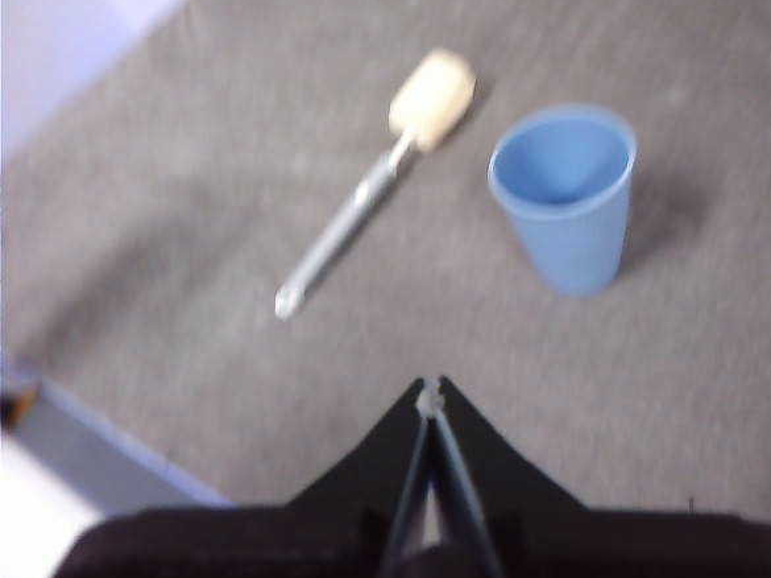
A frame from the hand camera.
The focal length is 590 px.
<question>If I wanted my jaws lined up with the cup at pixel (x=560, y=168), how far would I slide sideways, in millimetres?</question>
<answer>83 right</answer>
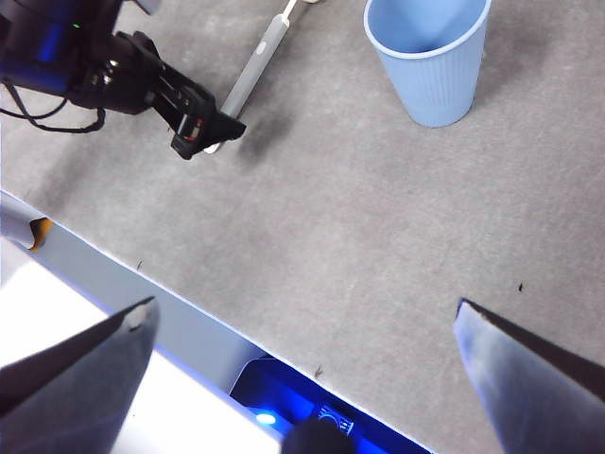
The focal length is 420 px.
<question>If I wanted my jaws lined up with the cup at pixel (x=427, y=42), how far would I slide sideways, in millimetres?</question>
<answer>95 right</answer>
